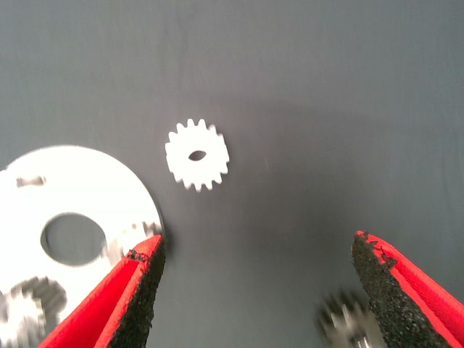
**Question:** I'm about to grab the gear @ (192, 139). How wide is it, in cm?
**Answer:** 4.7 cm

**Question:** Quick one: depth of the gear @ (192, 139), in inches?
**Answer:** 8.6 in

